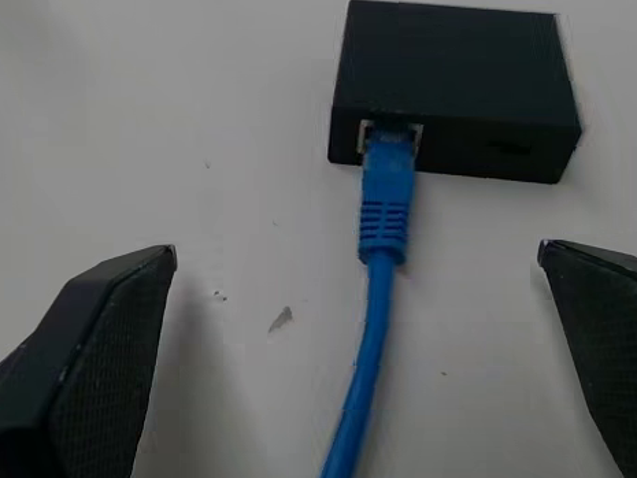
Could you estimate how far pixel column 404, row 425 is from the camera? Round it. Approximately 0.10 m
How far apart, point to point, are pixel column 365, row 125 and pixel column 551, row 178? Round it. Approximately 0.05 m
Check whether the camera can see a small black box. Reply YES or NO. YES
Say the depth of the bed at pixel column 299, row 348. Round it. Bed not found
